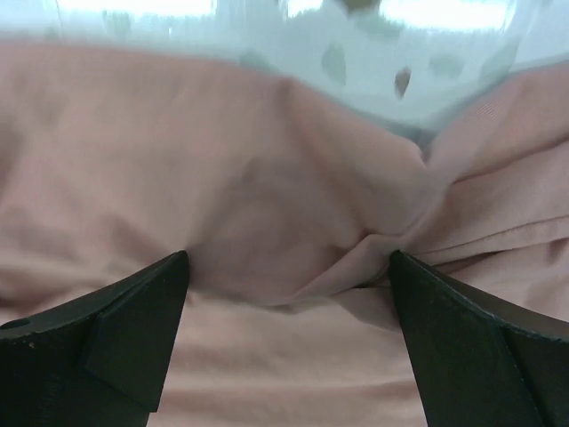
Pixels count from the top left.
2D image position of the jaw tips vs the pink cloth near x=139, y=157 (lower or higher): lower
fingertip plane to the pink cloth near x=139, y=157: 2.2 cm
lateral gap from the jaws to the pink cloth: left: 5.7 cm
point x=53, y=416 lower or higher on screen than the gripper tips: lower
